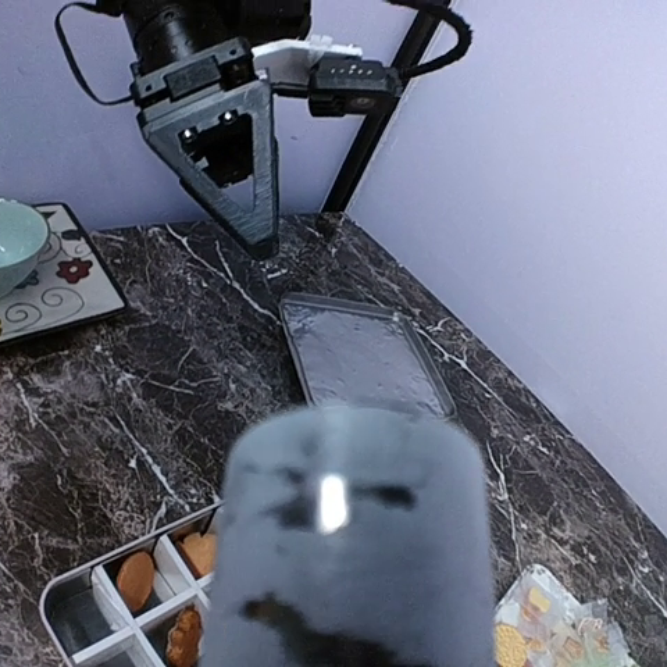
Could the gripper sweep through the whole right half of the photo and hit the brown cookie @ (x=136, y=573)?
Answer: no
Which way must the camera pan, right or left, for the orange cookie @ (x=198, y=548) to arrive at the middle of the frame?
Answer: left
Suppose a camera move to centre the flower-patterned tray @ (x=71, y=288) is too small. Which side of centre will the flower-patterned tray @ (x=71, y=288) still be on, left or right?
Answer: left
